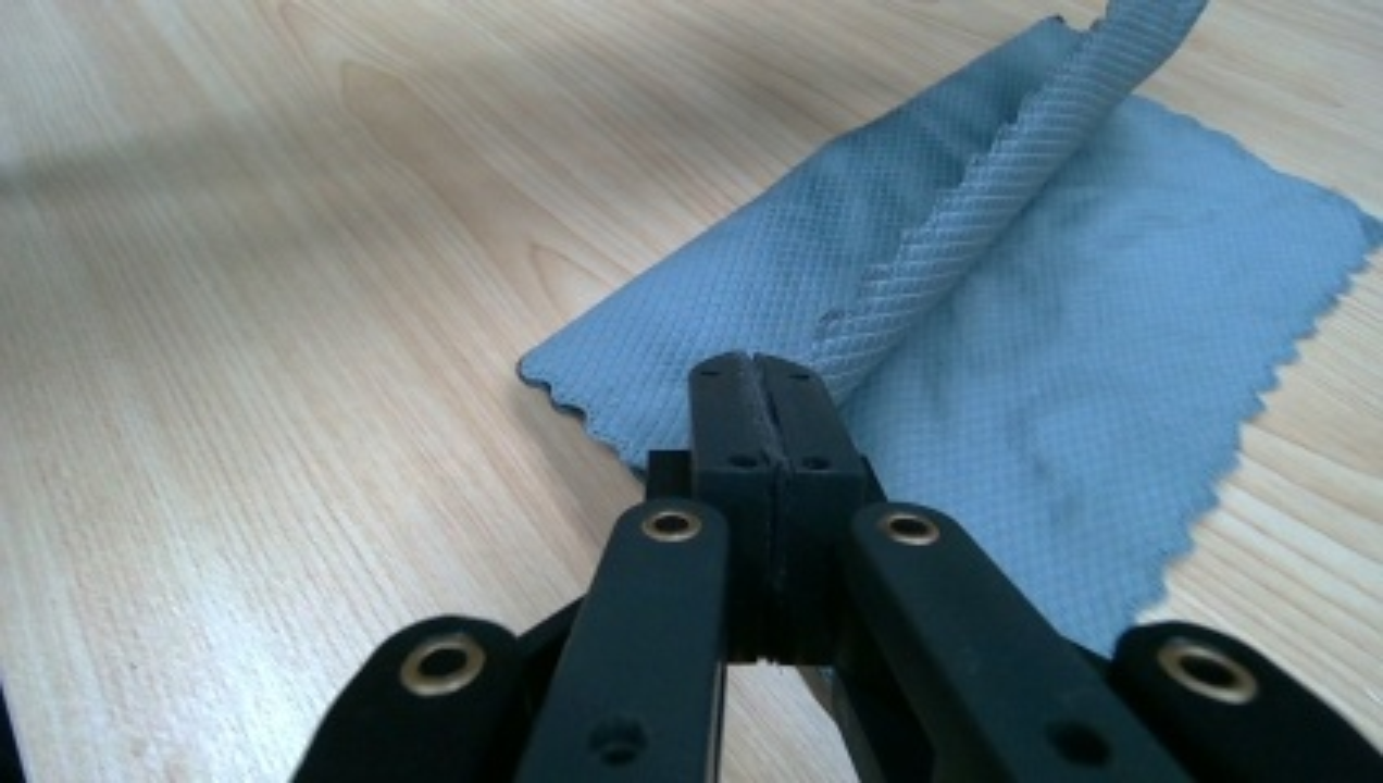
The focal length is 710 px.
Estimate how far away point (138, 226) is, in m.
0.204
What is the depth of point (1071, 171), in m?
0.233
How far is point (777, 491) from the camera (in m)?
0.080
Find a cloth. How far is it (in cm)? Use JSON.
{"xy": [1045, 272], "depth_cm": 20.3}
